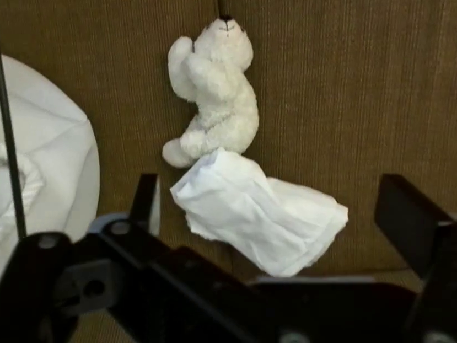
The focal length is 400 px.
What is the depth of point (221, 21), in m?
0.454
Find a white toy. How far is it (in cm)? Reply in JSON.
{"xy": [209, 60], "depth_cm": 45.5}
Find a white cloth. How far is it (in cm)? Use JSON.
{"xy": [275, 218], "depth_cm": 47.8}
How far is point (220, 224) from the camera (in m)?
0.513
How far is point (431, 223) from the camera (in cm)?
12.5
